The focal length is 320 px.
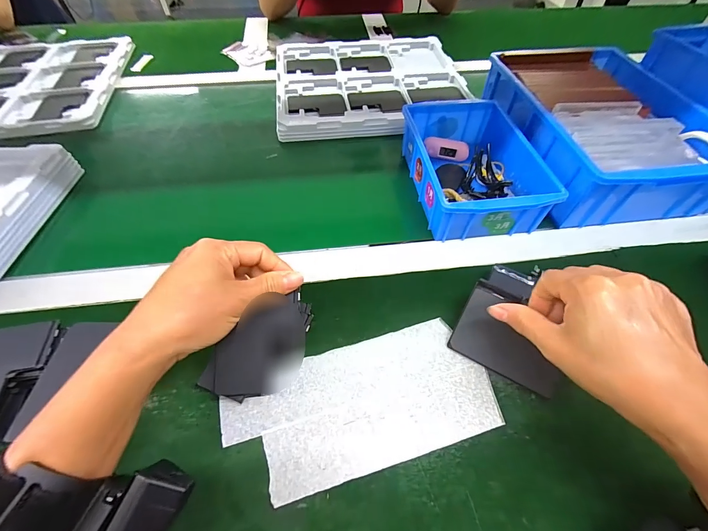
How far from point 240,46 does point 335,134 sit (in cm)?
36.0

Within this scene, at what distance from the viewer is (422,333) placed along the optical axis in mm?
302

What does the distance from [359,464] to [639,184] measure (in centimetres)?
37.4

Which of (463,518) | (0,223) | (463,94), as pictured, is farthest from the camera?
(463,94)

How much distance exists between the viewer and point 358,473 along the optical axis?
0.236 metres

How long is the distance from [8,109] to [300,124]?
462 millimetres

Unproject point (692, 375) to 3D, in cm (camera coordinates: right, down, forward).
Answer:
(18.3, 5.9, 17.4)

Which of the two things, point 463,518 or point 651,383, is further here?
point 463,518

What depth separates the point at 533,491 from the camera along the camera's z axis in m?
0.227

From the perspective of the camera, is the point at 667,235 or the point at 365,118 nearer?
the point at 667,235

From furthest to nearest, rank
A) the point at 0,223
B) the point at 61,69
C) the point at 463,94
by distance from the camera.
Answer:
the point at 61,69
the point at 463,94
the point at 0,223

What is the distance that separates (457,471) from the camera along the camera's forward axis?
0.776ft

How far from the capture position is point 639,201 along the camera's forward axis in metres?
0.347

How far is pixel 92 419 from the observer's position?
0.566 feet

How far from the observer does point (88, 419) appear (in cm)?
17.1

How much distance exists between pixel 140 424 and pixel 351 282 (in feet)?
0.688

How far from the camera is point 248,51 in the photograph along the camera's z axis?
2.083 ft

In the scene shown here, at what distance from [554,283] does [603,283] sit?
1.27 inches

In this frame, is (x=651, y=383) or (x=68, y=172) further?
(x=68, y=172)

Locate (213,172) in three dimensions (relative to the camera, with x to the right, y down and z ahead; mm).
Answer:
(-196, -130, 451)

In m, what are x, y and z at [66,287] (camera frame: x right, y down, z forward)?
(-0.323, 0.024, 0.362)

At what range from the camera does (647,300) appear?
0.191m

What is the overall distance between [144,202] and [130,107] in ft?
0.718
